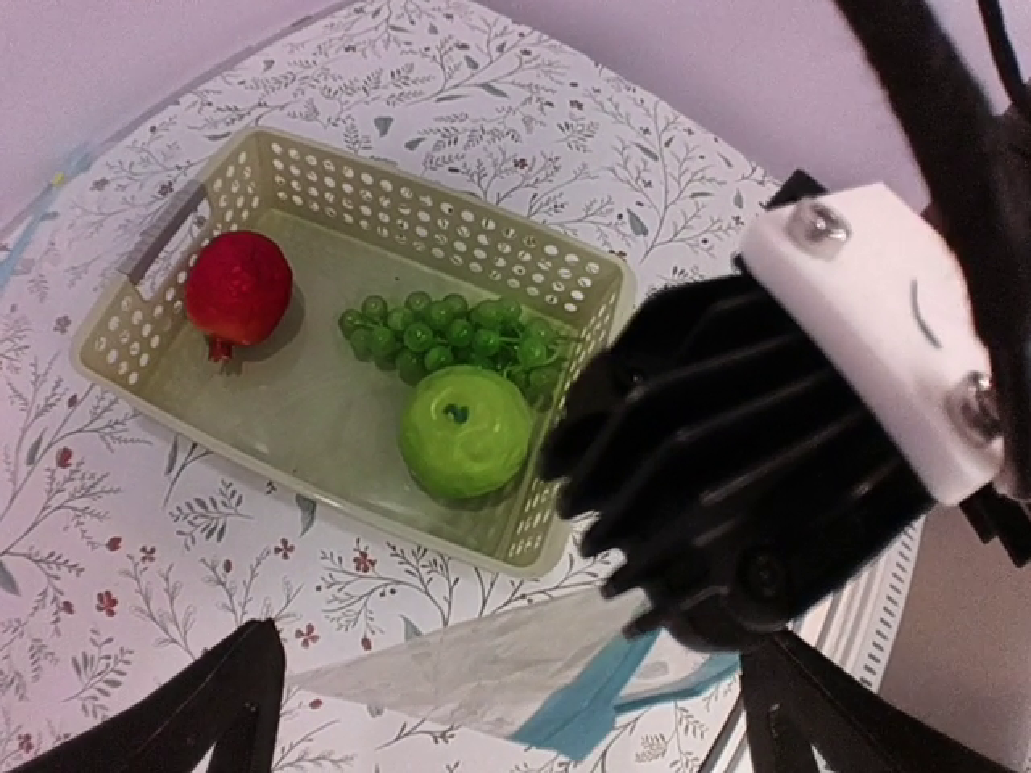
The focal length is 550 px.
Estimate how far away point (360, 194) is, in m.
0.359
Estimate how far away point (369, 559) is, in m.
0.315
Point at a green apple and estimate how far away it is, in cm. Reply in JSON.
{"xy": [466, 430], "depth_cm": 28.6}
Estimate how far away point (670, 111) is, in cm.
57.1
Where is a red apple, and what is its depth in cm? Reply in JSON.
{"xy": [239, 287], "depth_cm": 30.1}
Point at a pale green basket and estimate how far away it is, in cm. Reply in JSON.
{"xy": [322, 169], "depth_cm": 34.7}
